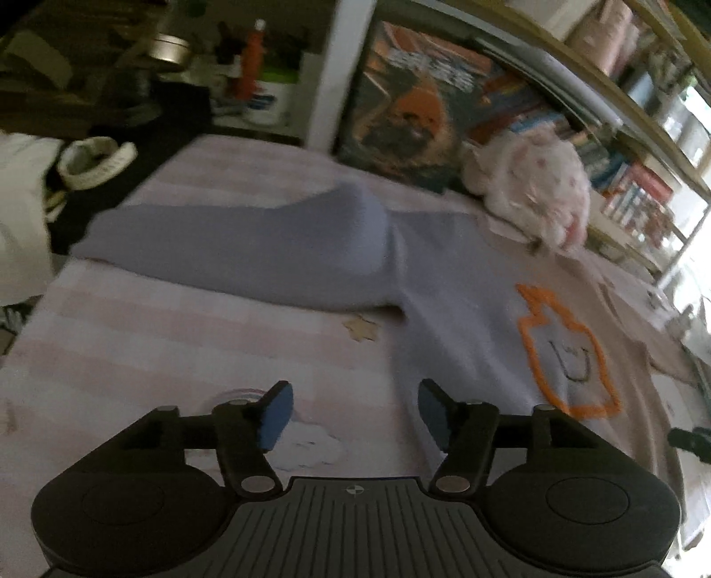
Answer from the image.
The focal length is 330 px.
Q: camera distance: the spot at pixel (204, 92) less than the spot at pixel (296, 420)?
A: nope
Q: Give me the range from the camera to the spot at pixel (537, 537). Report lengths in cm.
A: 4.0 centimetres
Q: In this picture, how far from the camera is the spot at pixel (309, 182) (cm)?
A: 39.4 centimetres
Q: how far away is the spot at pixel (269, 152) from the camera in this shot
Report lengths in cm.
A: 43.3 centimetres
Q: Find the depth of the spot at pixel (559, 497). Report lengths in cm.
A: 4.9 centimetres
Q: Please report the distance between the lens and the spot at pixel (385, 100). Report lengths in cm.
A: 40.3 centimetres
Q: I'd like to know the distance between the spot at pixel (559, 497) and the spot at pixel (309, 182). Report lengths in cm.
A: 40.7 centimetres
